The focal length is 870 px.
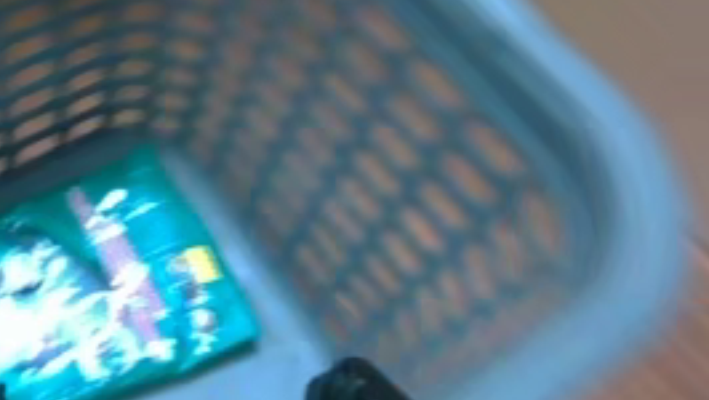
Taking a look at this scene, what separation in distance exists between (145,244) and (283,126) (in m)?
0.111

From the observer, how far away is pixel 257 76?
1.496 ft

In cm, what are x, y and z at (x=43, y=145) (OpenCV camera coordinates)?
(-18.6, -3.1, 49.8)

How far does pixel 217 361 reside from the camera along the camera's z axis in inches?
19.20

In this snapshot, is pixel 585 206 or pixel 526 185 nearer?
pixel 585 206

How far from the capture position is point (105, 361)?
0.459m

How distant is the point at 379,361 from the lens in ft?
1.534

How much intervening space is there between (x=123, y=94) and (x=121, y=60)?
0.033 m

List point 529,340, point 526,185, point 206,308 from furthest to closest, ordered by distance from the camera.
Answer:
point 206,308
point 526,185
point 529,340

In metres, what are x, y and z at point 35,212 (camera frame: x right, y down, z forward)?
(-0.185, 0.009, 0.486)

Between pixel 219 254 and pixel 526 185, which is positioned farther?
pixel 219 254

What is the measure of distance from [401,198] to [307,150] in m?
0.063

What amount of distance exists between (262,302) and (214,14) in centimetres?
17.1

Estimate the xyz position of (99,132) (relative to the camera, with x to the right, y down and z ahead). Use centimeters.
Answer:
(-15.8, -4.1, 52.2)

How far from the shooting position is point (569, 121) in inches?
12.96

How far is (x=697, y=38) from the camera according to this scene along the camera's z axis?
0.599 meters

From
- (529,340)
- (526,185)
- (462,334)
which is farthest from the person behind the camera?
(462,334)

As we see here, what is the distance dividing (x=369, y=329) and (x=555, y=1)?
0.313 meters

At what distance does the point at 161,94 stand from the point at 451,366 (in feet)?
0.776

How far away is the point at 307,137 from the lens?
445 mm

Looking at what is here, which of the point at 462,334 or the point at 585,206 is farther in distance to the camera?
the point at 462,334

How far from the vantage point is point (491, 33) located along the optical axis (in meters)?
0.338

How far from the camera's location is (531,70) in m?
0.334
